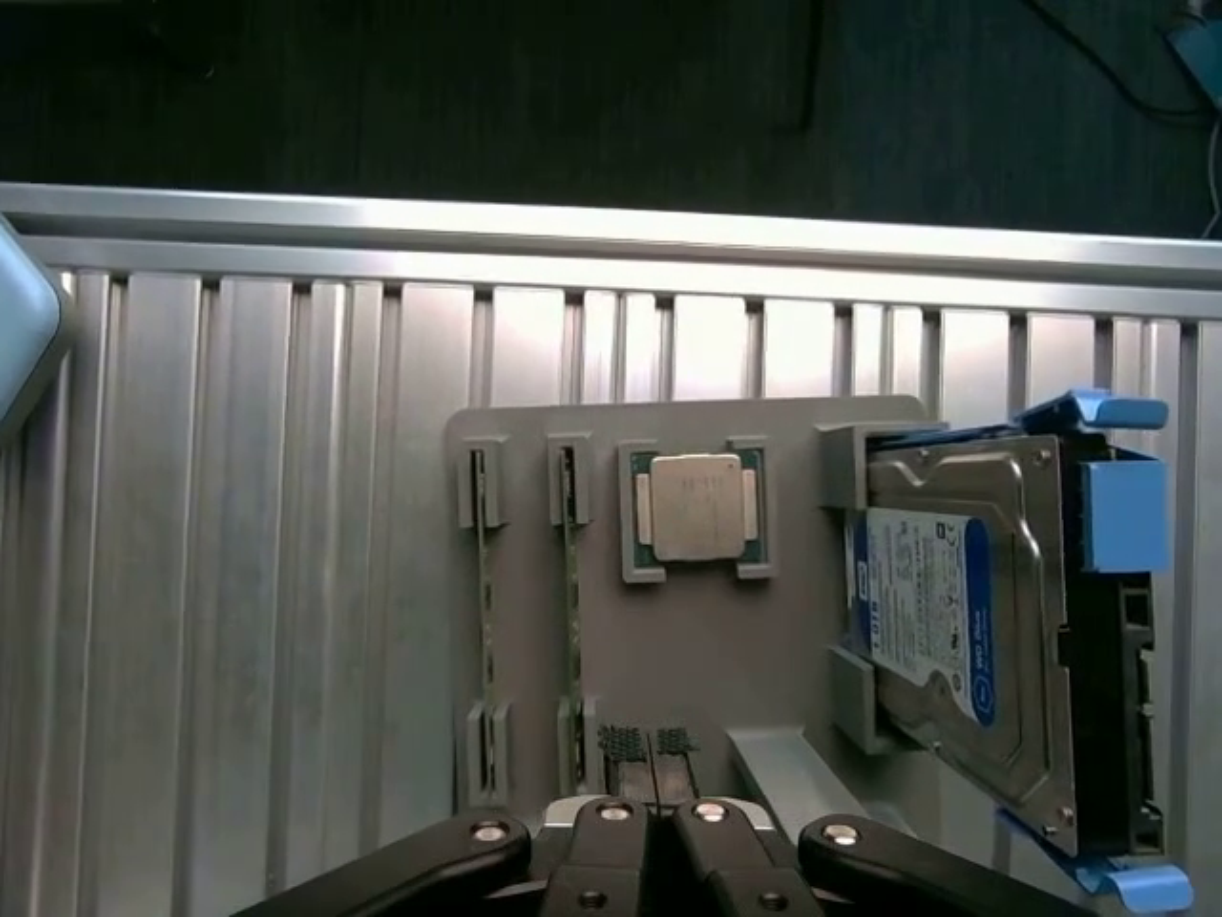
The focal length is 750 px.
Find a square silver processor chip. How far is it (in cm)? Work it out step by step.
Pixel: (697, 514)
Opposite edges: (695, 454), (699, 559)
Span in pixels = √((699 - 695)² + (559 - 454)²) = 105 px
Real span ≈ 4.3 cm
Distance = focal length · real span / span in pixels = 750 · 4.3 / 105 = 30.7 cm
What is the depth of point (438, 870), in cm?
9.1
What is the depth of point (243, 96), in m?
1.171
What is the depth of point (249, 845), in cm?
32.2
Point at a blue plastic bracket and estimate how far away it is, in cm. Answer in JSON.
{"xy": [1148, 887], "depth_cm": 16.5}
